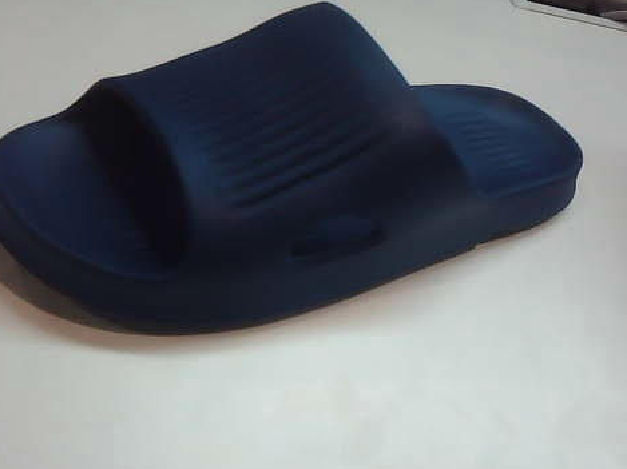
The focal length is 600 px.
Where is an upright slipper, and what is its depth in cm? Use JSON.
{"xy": [273, 171], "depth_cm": 20.2}
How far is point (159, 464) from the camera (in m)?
0.18
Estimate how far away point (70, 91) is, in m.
0.30
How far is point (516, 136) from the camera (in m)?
0.30
